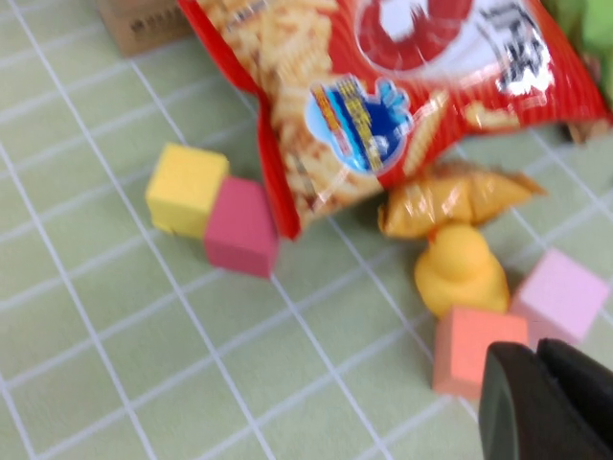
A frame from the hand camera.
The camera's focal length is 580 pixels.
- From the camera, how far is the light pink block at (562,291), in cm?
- 29.6cm
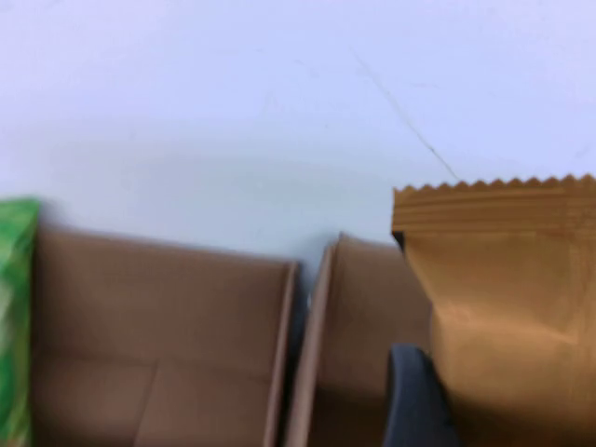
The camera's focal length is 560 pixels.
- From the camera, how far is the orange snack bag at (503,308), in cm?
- 9.5cm
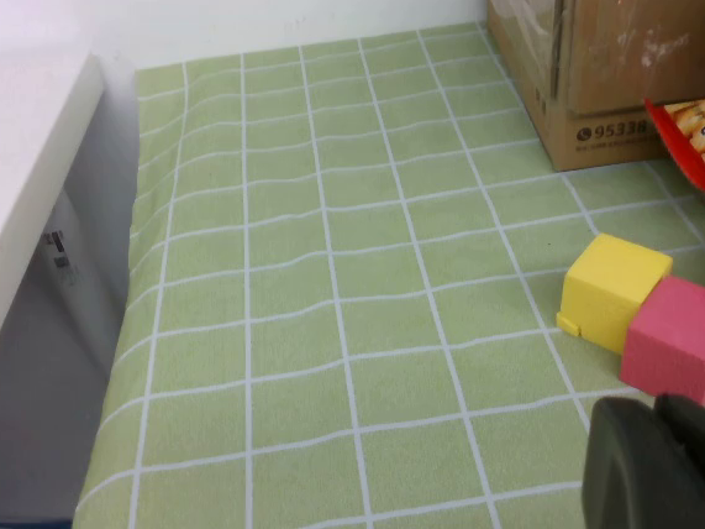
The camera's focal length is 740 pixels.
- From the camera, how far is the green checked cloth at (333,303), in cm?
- 40.0cm
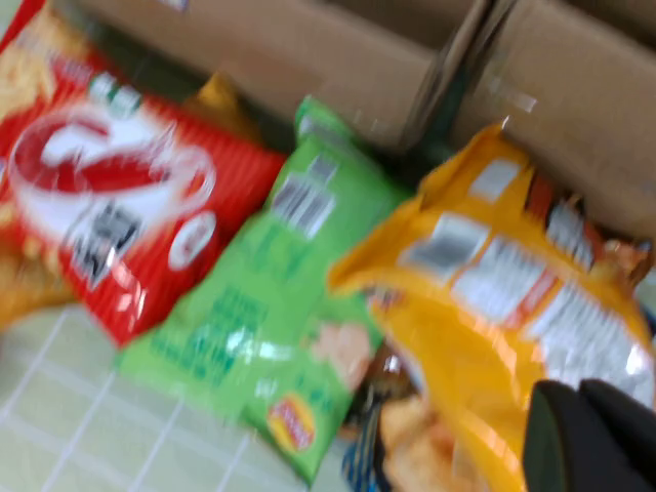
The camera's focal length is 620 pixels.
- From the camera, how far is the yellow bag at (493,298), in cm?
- 26.4cm
